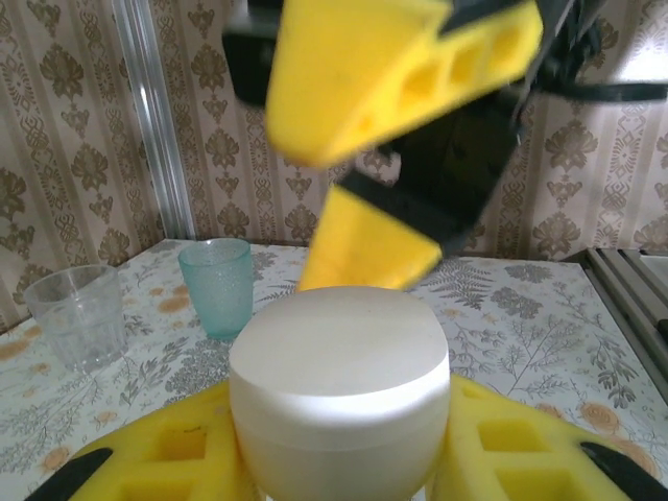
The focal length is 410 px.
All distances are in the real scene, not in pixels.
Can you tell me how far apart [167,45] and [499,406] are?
78.1cm

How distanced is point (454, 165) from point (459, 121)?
0.064 feet

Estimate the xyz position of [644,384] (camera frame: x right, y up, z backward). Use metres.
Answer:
(0.275, -0.119, -0.360)

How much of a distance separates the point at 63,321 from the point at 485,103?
417 mm

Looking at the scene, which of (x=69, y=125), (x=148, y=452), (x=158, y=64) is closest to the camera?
(x=148, y=452)

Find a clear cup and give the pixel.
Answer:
[78,313]

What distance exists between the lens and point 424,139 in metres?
0.166

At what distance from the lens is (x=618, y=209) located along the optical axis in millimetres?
595

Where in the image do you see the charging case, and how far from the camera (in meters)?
[339,391], 0.057 meters

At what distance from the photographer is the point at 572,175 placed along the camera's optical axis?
23.36 inches

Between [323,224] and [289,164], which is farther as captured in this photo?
[289,164]

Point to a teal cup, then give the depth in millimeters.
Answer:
[216,284], 421 millimeters

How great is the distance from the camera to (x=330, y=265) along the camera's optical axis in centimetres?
16.5

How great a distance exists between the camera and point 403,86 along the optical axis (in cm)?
8.0

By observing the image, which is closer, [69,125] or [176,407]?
[176,407]

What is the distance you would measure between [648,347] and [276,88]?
1.565 ft

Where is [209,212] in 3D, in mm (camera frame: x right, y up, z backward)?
(-250, 75, -791)

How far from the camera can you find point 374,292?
9.2cm

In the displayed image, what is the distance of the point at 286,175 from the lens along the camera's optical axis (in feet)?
2.349

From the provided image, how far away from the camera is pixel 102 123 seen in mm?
639
